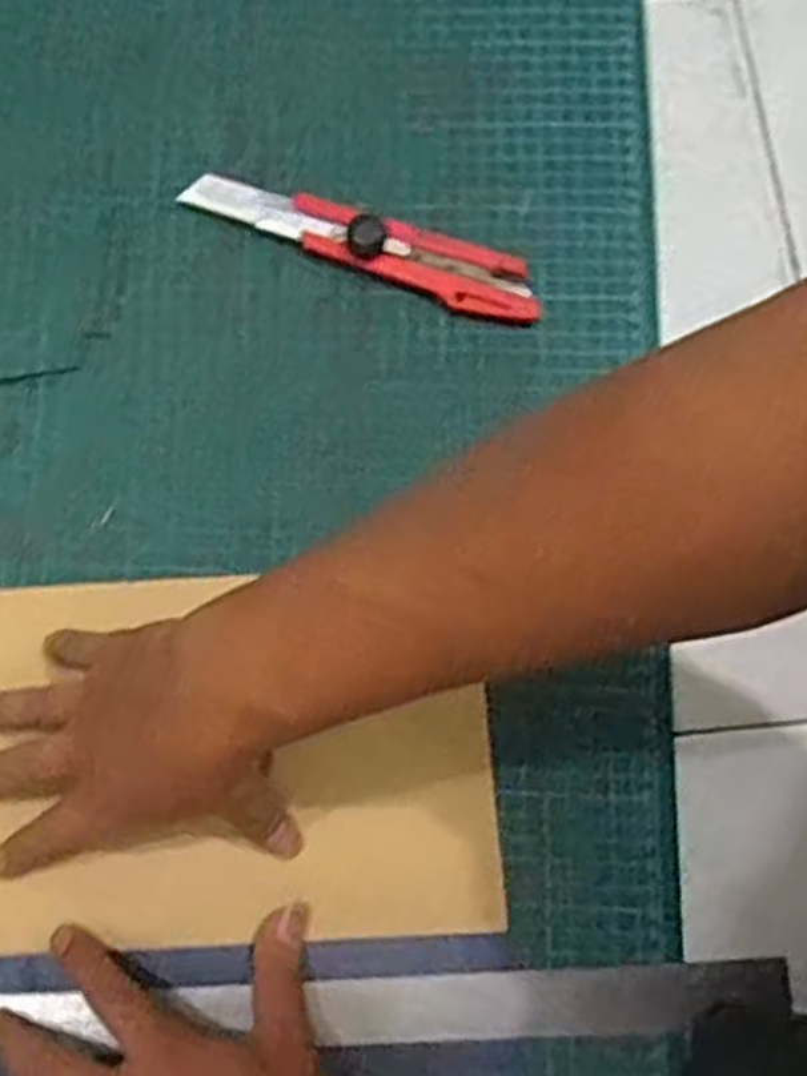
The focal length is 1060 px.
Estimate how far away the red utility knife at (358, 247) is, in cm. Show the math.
Edges: (180, 191), (543, 312)
Actual size across the view ≈ 19.7 cm
Size in the image = √((543 - 180)² + (312 - 191)²) = 383 px
Distance = focal length × actual size / size in the image = 1060 × 19.7 / 383 = 54.5 cm
